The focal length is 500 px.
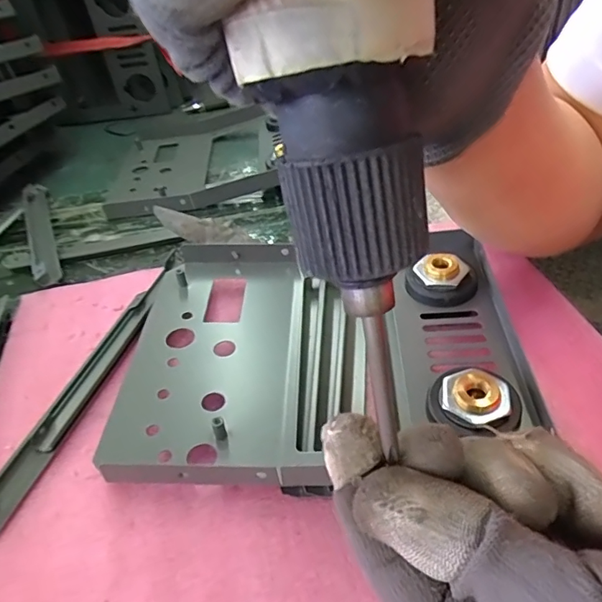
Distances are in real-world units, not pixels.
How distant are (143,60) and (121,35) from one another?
1.27 inches

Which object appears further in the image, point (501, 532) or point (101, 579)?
point (101, 579)

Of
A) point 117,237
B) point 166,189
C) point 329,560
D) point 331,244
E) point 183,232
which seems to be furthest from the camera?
point 166,189

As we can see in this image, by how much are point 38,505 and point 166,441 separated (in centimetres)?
6.2

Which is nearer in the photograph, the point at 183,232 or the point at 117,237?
the point at 183,232

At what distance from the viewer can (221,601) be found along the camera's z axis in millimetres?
184

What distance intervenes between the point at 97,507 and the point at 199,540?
50 millimetres

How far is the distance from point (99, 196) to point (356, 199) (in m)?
0.408

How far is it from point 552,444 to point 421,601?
5.8 centimetres

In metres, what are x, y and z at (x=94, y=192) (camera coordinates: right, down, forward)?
(-0.189, -0.099, 0.457)

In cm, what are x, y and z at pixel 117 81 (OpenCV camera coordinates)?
(-21.1, -25.2, 57.4)

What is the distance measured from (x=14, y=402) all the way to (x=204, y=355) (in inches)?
4.17

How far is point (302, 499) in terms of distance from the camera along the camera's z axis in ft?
0.689

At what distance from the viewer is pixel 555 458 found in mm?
143

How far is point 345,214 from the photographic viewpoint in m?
0.101

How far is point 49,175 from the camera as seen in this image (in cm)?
49.7

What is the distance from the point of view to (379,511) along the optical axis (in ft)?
0.426

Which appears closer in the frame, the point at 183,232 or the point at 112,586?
the point at 112,586

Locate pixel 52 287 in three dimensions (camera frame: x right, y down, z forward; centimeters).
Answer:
(-16.8, -0.9, 33.8)

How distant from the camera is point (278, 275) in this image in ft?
1.040

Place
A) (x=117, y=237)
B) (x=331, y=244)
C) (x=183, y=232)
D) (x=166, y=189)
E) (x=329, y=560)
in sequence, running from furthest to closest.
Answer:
(x=166, y=189) → (x=117, y=237) → (x=183, y=232) → (x=329, y=560) → (x=331, y=244)

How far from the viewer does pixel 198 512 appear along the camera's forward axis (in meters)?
0.211

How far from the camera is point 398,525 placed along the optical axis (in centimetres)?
12.9
